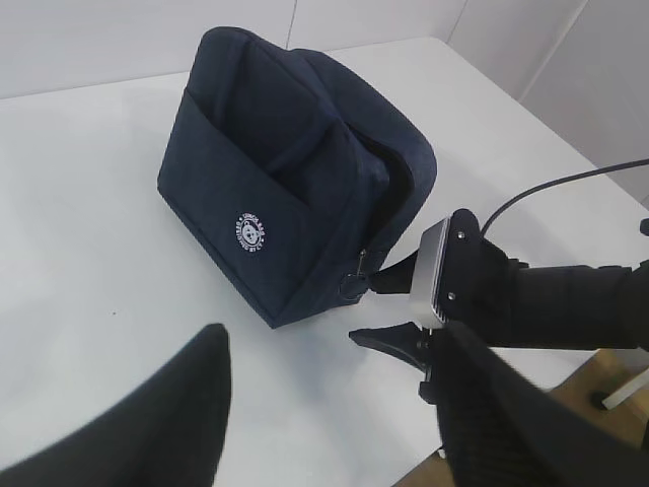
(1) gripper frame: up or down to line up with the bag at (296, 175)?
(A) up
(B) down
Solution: B
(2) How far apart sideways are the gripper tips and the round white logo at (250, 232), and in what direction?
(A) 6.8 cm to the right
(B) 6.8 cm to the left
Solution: B
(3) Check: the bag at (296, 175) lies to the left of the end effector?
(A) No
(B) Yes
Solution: B
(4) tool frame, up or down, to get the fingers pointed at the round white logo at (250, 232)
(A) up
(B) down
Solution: B
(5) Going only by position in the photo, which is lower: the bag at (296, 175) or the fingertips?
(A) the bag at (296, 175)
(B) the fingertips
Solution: B
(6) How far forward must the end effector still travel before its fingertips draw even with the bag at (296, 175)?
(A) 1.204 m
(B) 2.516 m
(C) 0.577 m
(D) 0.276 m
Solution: D
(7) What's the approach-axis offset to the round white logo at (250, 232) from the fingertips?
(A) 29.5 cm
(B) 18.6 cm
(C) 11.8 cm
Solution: A
